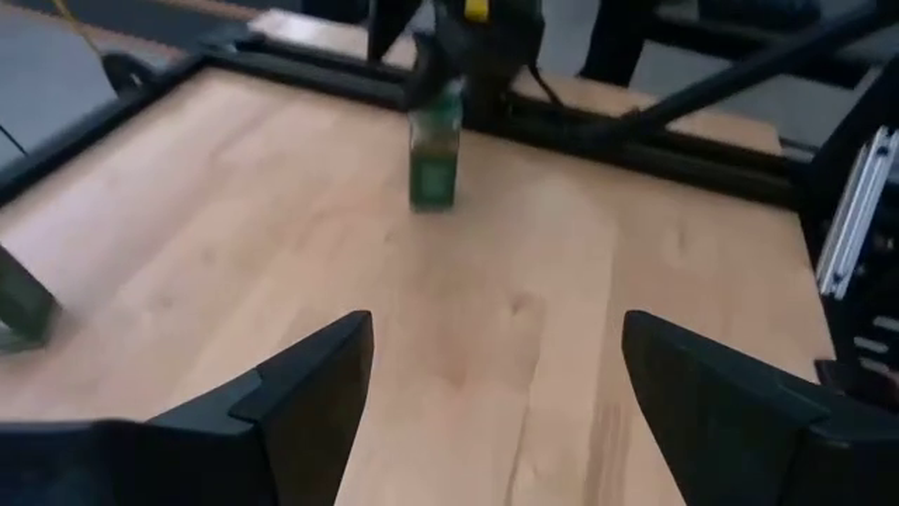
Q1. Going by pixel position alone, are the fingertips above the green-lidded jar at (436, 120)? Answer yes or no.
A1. No.

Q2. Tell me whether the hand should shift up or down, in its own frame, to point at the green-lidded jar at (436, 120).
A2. Up.

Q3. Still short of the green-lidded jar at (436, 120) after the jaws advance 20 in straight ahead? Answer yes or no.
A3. No.

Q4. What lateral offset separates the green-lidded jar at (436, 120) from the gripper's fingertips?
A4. 1.0 in to the left.

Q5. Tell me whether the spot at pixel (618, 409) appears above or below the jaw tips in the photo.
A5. Below.

